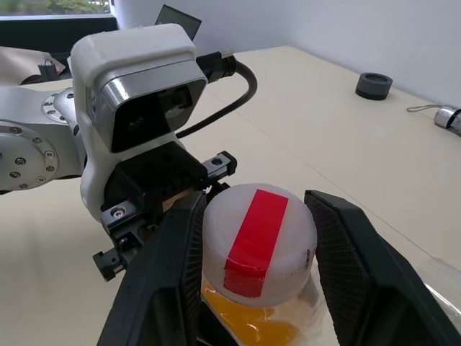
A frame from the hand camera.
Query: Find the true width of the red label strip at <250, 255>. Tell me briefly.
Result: I'd say 0.4 in.
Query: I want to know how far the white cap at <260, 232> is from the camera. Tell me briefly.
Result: I'd estimate 3.4 in.
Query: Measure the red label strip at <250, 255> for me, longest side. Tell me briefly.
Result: Somewhere around 1.3 in.
